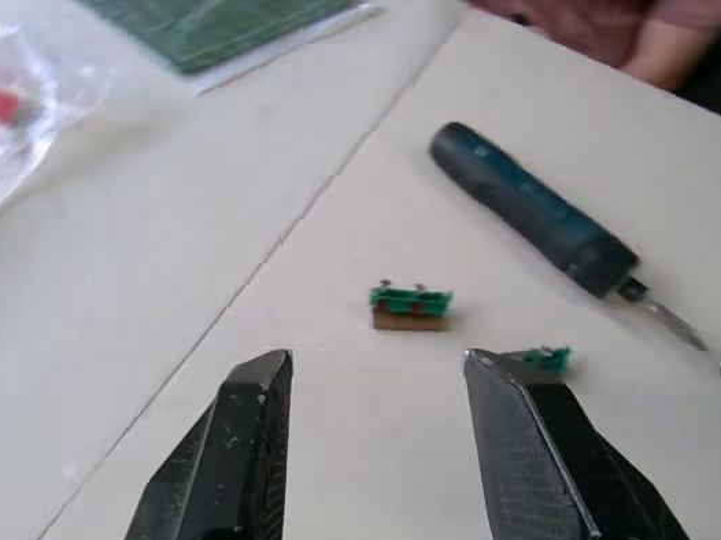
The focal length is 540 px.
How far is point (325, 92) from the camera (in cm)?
42.6
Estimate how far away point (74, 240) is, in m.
0.318
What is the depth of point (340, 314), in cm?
32.2
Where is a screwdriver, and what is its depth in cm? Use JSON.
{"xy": [585, 252], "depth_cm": 34.5}
